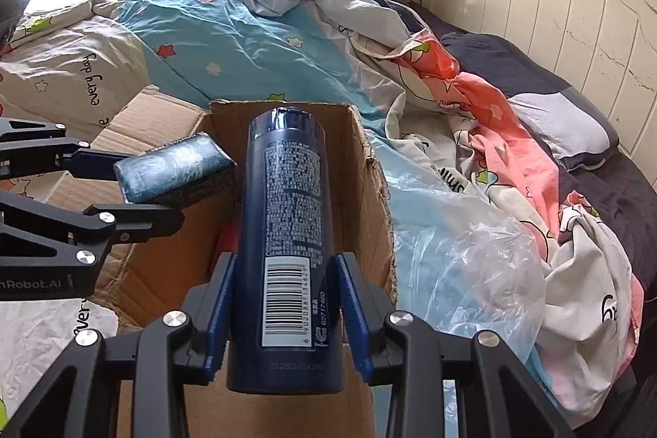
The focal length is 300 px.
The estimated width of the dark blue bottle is 1.4 inches.
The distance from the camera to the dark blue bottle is 4.4 inches.
